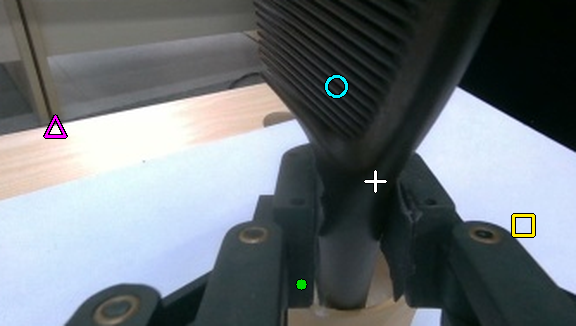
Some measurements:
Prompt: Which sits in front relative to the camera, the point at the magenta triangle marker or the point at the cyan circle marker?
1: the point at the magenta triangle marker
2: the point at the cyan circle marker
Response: 2

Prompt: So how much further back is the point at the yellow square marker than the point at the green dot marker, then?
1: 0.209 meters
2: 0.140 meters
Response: 1

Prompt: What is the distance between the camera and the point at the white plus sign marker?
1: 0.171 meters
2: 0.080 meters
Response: 2

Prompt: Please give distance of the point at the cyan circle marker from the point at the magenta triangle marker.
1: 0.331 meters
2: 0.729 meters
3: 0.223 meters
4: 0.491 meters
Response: 1

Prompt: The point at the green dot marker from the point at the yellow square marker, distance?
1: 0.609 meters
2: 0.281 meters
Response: 2

